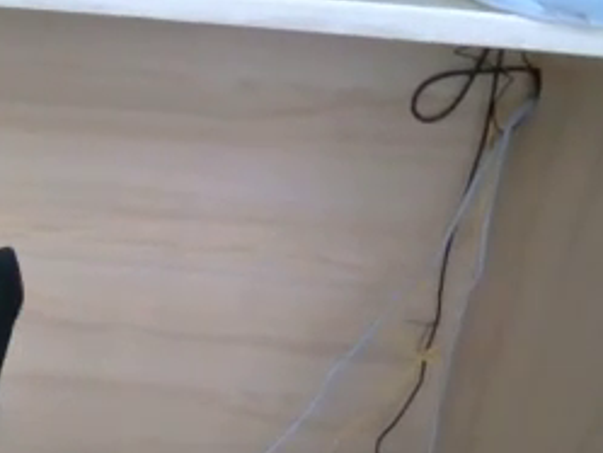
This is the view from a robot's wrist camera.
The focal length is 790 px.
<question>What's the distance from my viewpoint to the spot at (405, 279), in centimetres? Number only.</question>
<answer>107.6</answer>
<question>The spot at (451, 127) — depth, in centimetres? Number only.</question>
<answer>96.5</answer>
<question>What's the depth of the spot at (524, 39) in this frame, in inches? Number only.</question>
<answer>17.8</answer>
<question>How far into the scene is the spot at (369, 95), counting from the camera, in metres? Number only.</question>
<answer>0.950</answer>
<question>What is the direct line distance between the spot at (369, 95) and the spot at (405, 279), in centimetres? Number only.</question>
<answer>26.6</answer>
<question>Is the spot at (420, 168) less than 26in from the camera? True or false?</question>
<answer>False.</answer>
